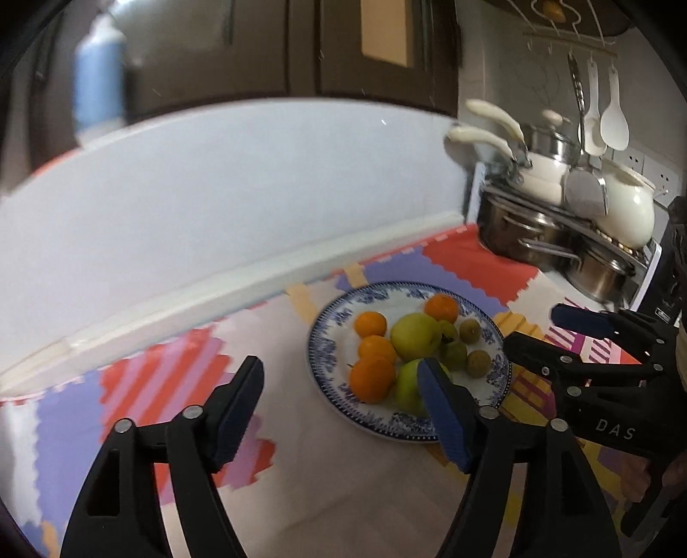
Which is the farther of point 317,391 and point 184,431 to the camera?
point 317,391

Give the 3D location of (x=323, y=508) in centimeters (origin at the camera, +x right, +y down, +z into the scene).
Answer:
(-1.2, 15.6, 14.2)

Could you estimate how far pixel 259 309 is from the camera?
31.0 cm

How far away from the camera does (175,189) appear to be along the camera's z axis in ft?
0.69

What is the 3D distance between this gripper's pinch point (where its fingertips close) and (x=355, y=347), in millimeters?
143

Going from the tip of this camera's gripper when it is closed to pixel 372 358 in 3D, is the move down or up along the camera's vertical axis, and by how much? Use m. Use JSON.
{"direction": "down", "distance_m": 0.021}

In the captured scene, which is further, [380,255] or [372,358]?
[380,255]

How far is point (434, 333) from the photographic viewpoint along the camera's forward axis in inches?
9.34

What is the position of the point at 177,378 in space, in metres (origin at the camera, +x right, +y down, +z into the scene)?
(-0.173, 0.092, 0.231)

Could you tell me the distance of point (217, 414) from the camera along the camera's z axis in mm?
72

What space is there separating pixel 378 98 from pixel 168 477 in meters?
0.55

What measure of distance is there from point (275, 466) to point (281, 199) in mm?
271

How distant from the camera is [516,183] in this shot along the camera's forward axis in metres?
0.39

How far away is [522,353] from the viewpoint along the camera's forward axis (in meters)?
0.12

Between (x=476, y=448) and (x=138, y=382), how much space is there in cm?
31.2

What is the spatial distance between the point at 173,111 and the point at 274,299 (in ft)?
0.89

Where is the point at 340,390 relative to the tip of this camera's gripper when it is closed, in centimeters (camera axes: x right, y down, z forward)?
(0.0, 5.2, 8.9)

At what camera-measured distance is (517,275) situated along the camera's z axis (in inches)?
15.32

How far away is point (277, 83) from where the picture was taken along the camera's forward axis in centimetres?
25.8

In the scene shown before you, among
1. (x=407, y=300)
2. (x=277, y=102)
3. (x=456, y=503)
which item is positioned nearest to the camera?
(x=456, y=503)

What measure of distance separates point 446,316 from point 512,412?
13.0cm

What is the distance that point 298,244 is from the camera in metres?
0.33

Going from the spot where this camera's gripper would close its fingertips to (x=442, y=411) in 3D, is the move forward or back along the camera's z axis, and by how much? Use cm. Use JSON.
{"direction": "back", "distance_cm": 4.7}

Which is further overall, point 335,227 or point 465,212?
point 465,212

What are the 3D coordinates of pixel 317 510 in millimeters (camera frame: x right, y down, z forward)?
(-16, 157, 141)

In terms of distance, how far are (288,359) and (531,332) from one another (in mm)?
310

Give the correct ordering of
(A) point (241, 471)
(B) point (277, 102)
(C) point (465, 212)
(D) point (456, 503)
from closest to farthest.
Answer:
(D) point (456, 503) → (A) point (241, 471) → (B) point (277, 102) → (C) point (465, 212)
